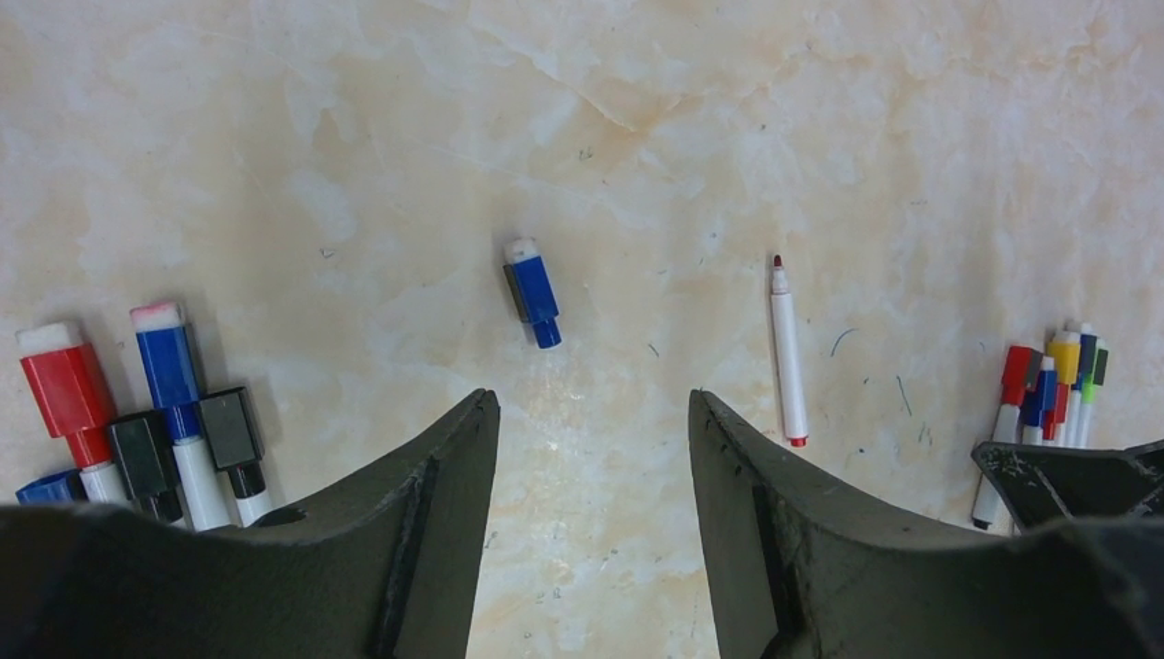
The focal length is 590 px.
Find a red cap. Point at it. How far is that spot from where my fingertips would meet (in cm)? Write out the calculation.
Where the fingertips would meet: at (592, 407), depth ~ 14.9 cm
Red cap: at (62, 371), depth ~ 16.0 cm
Forward = object depth - fingertip depth = 16.0 - 14.9 = 1.1 cm
Right of the fingertips ~ -14.5 cm
Down from the fingertips ~ -0.8 cm
Distance = sqrt(forward**2 + right**2 + down**2) = sqrt(1.1**2 + (-14.5)**2 + (-0.8)**2) = 14.6 cm
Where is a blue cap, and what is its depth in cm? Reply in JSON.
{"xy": [58, 488], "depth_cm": 16.4}
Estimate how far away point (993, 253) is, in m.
0.329
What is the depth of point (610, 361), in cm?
23.9
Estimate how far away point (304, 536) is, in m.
0.060
